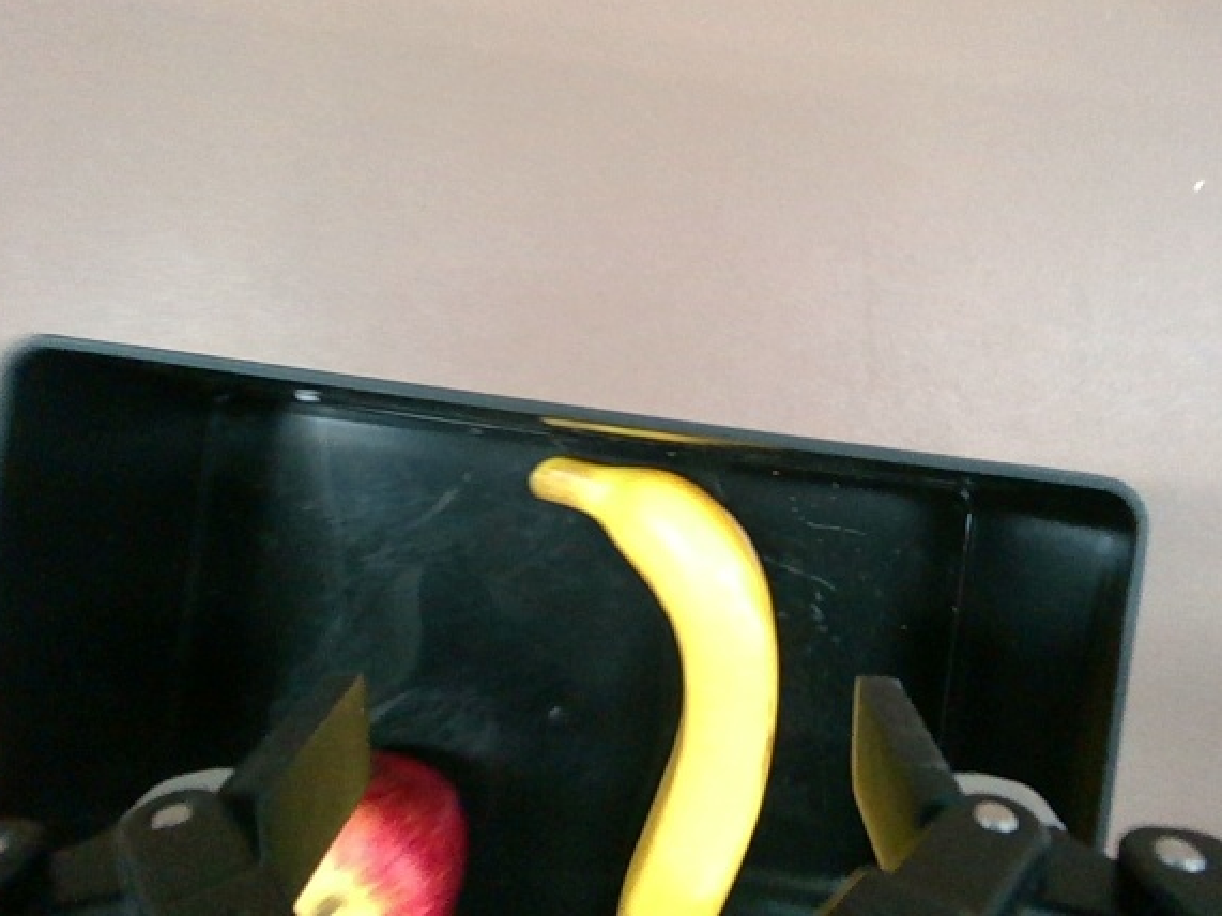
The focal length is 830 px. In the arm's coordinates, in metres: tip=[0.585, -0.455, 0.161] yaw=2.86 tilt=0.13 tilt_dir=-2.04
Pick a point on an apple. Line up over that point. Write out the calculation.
Apple: pixel (396, 857)
Going straight down, the gripper lands at: (628, 588)
Error right in the picture ≈ -0.074 m
Error up in the picture ≈ -0.075 m
Picture right, in the arm's axes = (cos(yaw), sin(yaw)) = (cos(2.86), sin(2.86)) = (-0.961, 0.278)
Picture up, in the arm's axes = (-sin(yaw), cos(yaw)) = (-0.278, -0.961)
Move = error right * picture right + error up * picture up = -0.074 * (-0.961, 0.278) + (-0.075) * (-0.278, -0.961) = (0.092, 0.052) m
Goal = tip + move = (0.585, -0.455) + (0.092, 0.052) = (0.677, -0.403) m
Length of the move = sqrt(0.092^2 + 0.052^2) = 0.106 m
Already lined up (within 0.02 m)? 0.106 >= 0.02, so no
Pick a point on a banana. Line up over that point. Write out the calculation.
Banana: pixel (683, 542)
Going straight down, the gripper lands at: (628, 588)
Error right in the picture ≈ 0.020 m
Error up in the picture ≈ 0.021 m
Picture right, in the arm's axes = (cos(yaw), sin(yaw)) = (cos(2.86), sin(2.86)) = (-0.961, 0.278)
Picture up, in the arm's axes = (-sin(yaw), cos(yaw)) = (-0.278, -0.961)
Move = error right * picture right + error up * picture up = 0.020 * (-0.961, 0.278) + 0.021 * (-0.278, -0.961) = (-0.025, -0.015) m
Goal = tip + move = (0.585, -0.455) + (-0.025, -0.015) = (0.560, -0.470) m
Length of the move = sqrt((-0.025)^2 + (-0.015)^2) = 0.029 m
Already lined up (within 0.02 m)? 0.029 >= 0.02, so no
